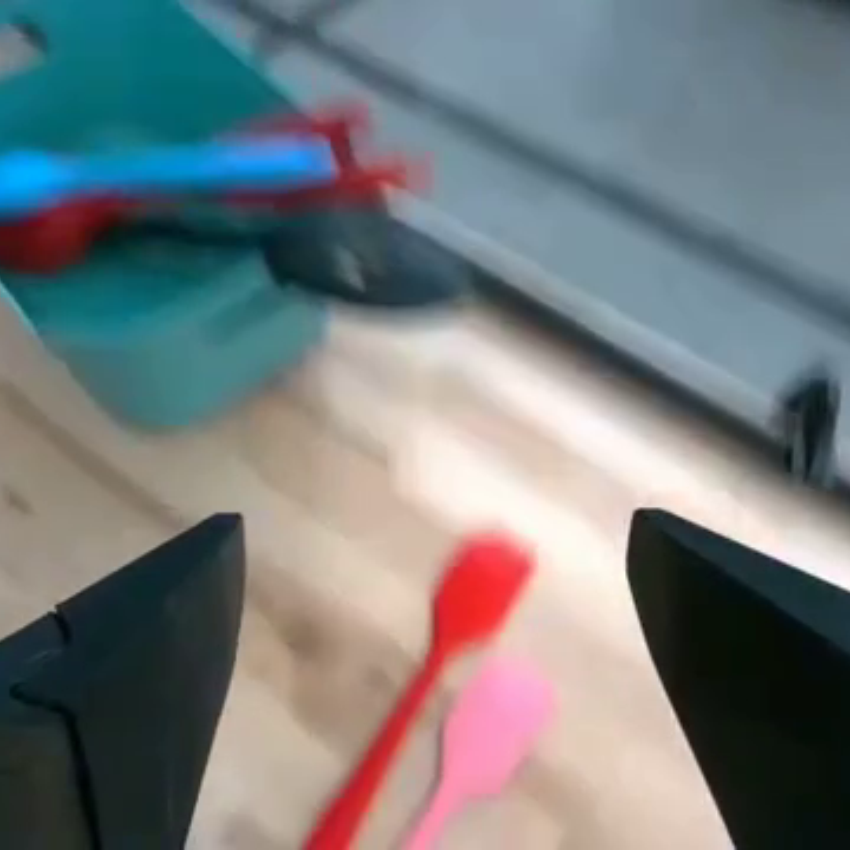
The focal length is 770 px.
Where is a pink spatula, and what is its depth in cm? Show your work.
Location: (506, 707)
Opposite edges: (442, 740), (507, 783)
Apparent size = √((507 − 442)² + (783 − 740)²) = 78 px
Physical size ≈ 3.6 cm
Distance = focal length × physical size / apparent size = 770 × 3.6 / 78 = 35.5 cm
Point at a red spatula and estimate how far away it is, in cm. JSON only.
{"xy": [485, 579], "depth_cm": 40.7}
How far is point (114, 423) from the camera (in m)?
0.443
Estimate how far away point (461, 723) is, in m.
0.371
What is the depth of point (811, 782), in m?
0.069
